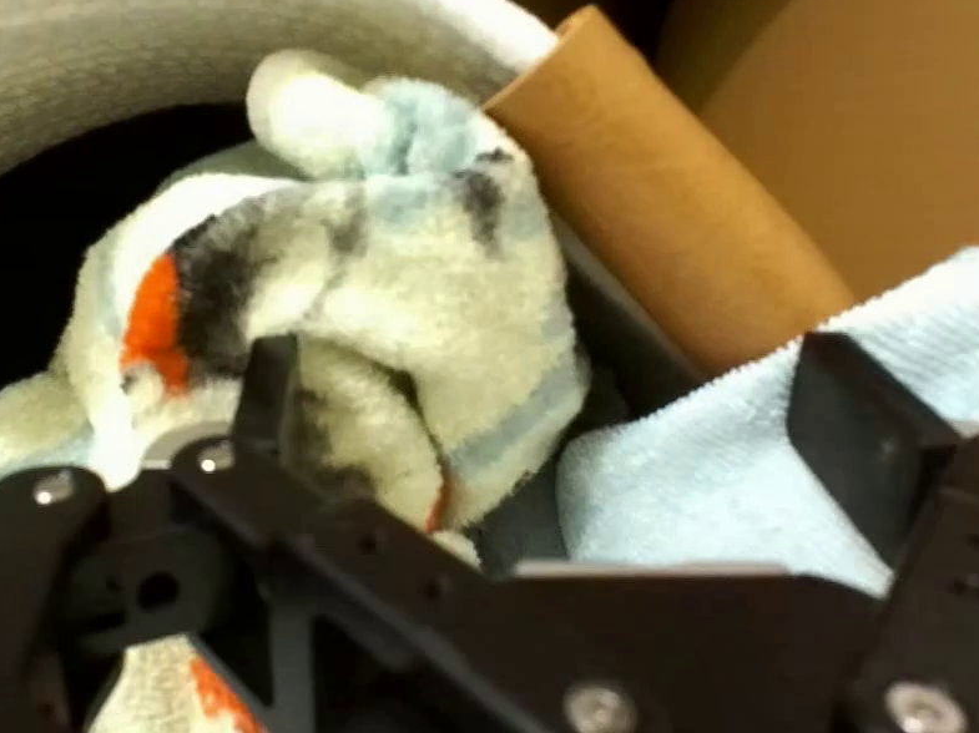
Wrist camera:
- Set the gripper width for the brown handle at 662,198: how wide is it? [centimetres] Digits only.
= 2.9
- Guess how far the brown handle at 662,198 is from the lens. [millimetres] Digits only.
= 153
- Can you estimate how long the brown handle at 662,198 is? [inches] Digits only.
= 2.5
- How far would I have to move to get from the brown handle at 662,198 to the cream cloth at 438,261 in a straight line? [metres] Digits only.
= 0.039
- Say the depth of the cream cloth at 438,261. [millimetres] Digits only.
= 153
